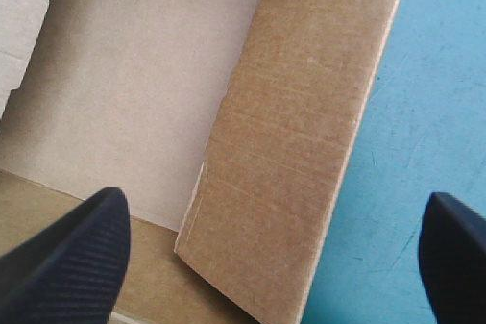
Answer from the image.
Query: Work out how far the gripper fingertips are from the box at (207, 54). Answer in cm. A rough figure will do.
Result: 23 cm.
